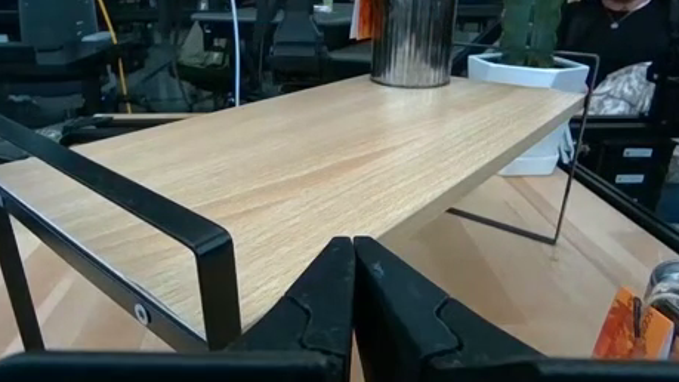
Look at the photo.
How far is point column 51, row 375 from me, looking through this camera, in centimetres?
about 3.4 cm
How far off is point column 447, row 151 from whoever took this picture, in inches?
about 10.6 in
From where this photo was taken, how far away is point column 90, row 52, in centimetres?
about 170.6 cm
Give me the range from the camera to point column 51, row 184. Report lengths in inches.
about 7.9 in
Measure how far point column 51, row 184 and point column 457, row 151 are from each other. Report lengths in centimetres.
about 20.4 cm
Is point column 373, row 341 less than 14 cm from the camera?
yes
